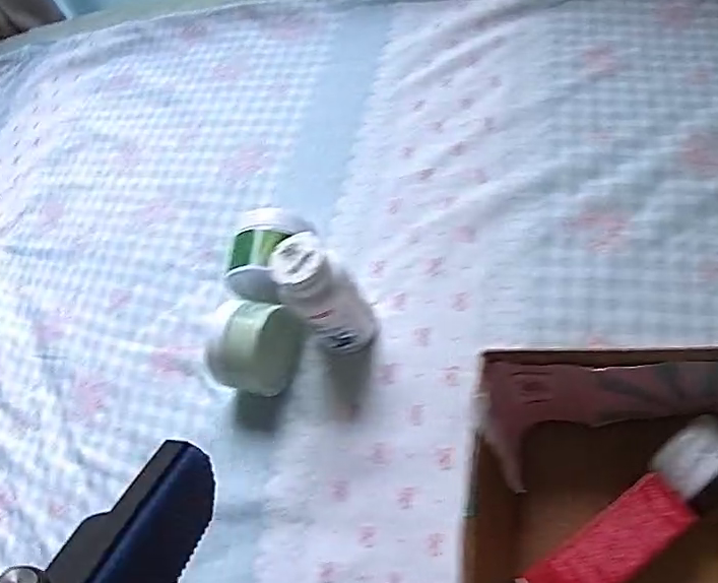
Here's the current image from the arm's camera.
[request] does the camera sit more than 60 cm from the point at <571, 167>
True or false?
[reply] false
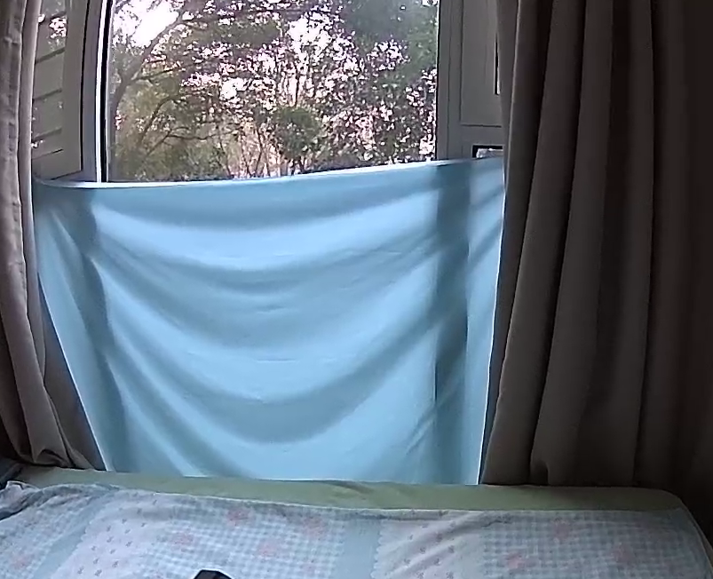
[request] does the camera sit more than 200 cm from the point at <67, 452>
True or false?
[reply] false
